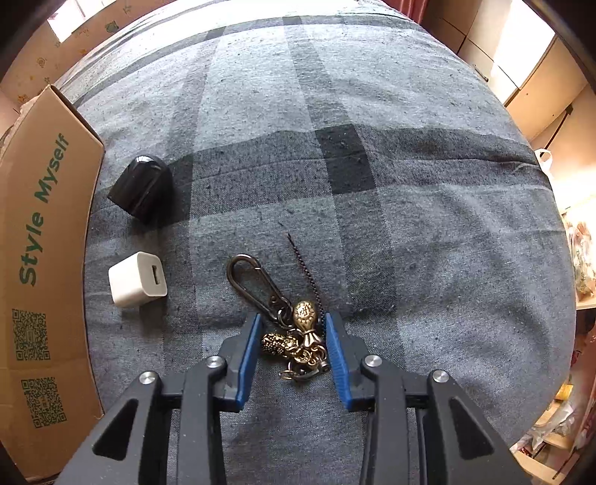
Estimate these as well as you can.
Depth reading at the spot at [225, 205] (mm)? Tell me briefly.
The spot at [225, 205] is at a depth of 133 mm.
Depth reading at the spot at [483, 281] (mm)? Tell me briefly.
The spot at [483, 281] is at a depth of 108 mm.
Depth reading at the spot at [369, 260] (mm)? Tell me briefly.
The spot at [369, 260] is at a depth of 121 mm.
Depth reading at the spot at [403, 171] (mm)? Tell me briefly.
The spot at [403, 171] is at a depth of 130 mm.
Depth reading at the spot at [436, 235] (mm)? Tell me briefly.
The spot at [436, 235] is at a depth of 118 mm.
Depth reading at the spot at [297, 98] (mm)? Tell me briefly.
The spot at [297, 98] is at a depth of 150 mm.
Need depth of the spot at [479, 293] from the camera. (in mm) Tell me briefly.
The spot at [479, 293] lies at roughly 107 mm from the camera.
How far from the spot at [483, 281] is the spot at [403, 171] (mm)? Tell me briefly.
Measured in 3D, the distance from the spot at [403, 171] to the spot at [483, 281] is 89 mm.
